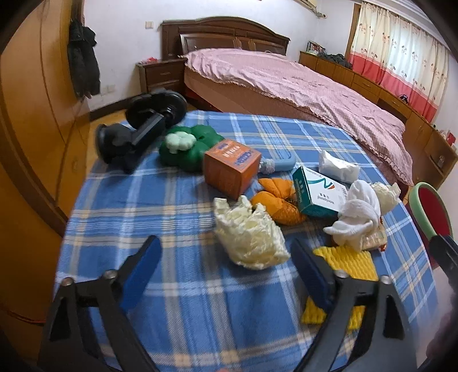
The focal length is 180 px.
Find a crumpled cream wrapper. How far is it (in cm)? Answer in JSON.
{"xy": [250, 233], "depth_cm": 13.1}
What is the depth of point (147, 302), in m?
0.117
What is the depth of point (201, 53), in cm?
138.1
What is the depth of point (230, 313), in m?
0.120
